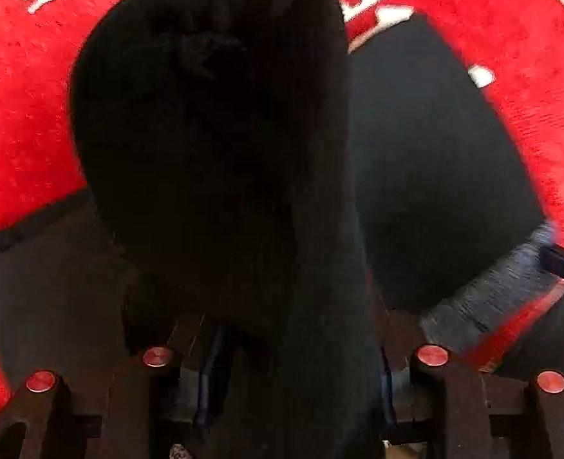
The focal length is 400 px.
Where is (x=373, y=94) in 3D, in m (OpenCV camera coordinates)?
(0.042, -0.061, 0.172)

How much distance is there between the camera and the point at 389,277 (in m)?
0.19

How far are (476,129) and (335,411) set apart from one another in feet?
0.53

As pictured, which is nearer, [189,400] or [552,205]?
[189,400]

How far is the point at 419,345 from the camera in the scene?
8.2 centimetres

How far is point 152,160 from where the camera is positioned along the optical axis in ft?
0.37

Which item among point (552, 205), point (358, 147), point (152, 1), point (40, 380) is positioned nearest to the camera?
point (40, 380)

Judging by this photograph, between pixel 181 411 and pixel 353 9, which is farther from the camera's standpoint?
pixel 353 9

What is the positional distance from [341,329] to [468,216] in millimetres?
137

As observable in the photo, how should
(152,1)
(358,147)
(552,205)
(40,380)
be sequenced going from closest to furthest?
(40,380) < (152,1) < (358,147) < (552,205)

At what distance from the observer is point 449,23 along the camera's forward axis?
0.704 feet

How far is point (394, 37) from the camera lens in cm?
17.2

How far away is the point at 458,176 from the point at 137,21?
0.515ft

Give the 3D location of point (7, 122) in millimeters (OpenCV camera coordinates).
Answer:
(-203, -71, 234)

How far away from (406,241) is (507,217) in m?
0.06

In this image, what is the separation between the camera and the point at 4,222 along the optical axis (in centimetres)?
23.0

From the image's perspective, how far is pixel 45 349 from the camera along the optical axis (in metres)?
0.18

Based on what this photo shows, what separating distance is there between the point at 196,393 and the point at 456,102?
6.82 inches

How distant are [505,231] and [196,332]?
170 millimetres

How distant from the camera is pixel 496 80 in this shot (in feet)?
0.69

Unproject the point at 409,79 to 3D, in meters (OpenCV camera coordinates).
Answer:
(0.061, -0.070, 0.173)

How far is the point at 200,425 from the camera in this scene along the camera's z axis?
2.76 inches
